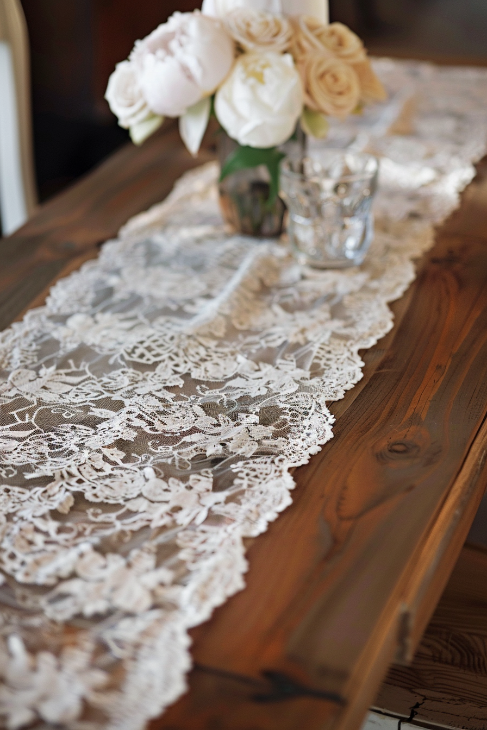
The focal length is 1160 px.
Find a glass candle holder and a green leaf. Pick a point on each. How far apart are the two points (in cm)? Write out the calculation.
Glass candle holder: at (330, 207), depth ≈ 94.1 cm
Green leaf: at (255, 161), depth ≈ 96.4 cm
Gap across the image ≈ 7.3 cm
Depth gap = 96.4 − 94.1 = 2.3 cm
Total distance = √(gap across the image² + depth gap²) = √(7.3² + 2.3²) = 7.7 cm
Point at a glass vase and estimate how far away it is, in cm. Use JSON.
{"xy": [248, 197], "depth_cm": 100.2}
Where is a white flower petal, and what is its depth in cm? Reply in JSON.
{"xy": [195, 125], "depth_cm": 94.9}
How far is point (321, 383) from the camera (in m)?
0.812
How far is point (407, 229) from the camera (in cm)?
103.1
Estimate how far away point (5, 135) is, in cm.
130.6
